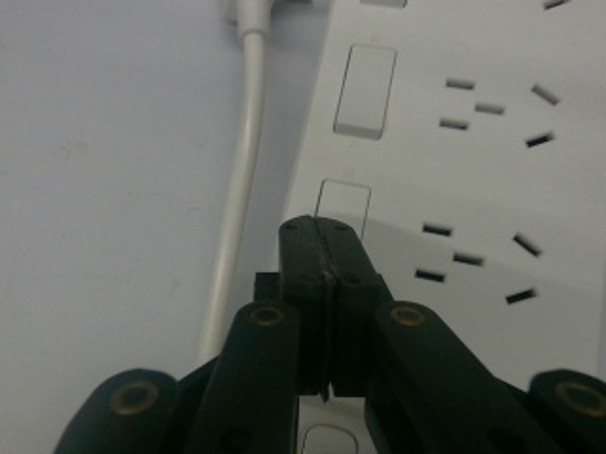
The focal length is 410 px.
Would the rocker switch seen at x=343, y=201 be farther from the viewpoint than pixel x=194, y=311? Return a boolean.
False
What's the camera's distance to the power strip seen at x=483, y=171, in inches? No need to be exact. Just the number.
5
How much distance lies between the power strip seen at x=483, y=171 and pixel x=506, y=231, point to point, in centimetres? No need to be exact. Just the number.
2
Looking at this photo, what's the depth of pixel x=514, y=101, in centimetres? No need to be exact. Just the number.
12
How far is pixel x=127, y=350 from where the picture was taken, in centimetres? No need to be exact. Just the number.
14
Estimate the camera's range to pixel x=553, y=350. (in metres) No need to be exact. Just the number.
0.11
